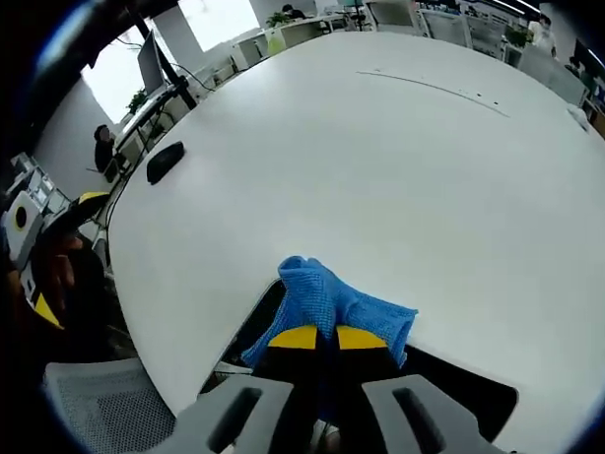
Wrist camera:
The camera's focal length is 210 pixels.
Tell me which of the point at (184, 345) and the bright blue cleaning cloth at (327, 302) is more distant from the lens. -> point at (184, 345)
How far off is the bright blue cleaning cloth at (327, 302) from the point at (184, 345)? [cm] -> 15.8
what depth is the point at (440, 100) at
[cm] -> 21.9
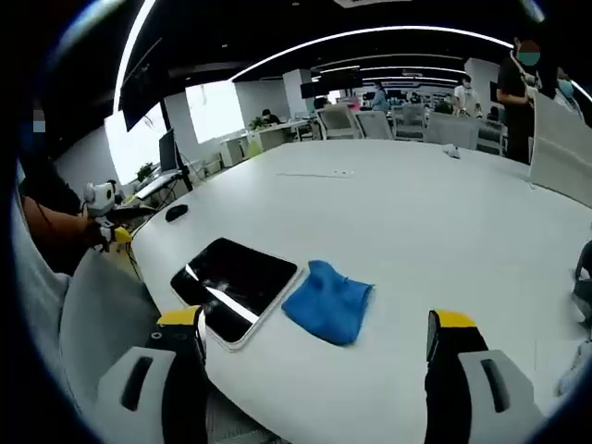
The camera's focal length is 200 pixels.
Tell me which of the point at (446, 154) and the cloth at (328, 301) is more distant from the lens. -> point at (446, 154)
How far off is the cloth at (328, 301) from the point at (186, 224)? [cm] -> 49.7
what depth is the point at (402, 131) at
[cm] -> 219.1
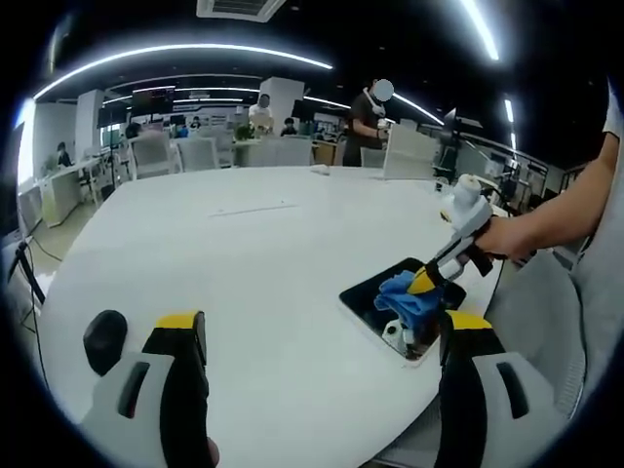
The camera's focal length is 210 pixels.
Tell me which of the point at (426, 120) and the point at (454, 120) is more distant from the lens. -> point at (426, 120)
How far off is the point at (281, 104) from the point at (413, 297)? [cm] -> 489.0
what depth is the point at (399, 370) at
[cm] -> 21.6
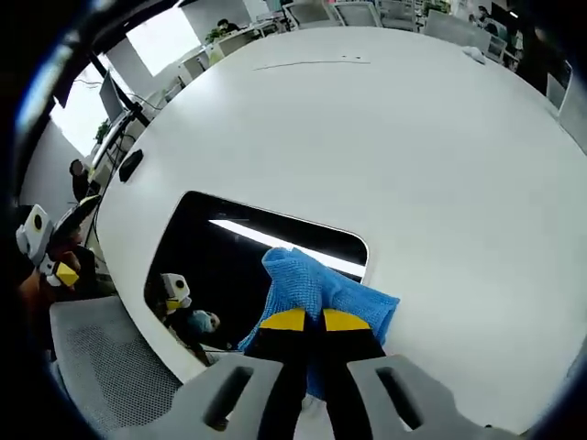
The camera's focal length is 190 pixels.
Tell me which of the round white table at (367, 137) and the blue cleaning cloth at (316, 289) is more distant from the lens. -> round white table
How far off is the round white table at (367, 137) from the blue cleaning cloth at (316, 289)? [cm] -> 16.4
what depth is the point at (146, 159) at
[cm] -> 33.6
